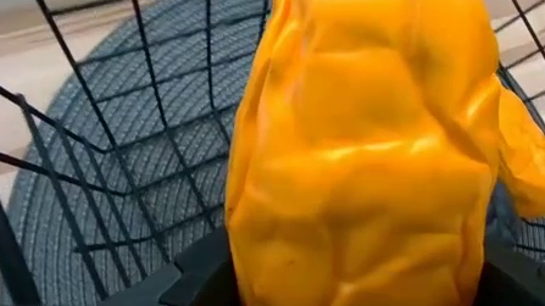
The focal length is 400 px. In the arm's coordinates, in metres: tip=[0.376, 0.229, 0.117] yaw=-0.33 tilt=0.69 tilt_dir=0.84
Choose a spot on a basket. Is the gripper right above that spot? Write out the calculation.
Basket: at (106, 238)
Where the gripper would land: (350, 232)
Offset right in the image ≈ -0.081 m
Offset up in the image ≈ 0.006 m
Image right, in the arm's axes = (cos(yaw), sin(yaw)) = (cos(-0.33), sin(-0.33)) = (0.946, -0.324)
Image up, in the arm's axes = (-sin(yaw), cos(yaw)) = (0.324, 0.946)
Move = offset right × image right + offset up × image up = -0.081 × (0.946, -0.324) + 0.006 × (0.324, 0.946) = (-0.075, 0.032) m
Target = tip + move = (0.376, 0.229) + (-0.075, 0.032) = (0.301, 0.261) m
Distance to move = √((-0.075)² + 0.032²) = 0.082 m
Lined up (within 0.02 m)? 0.082 ≥ 0.02, so no
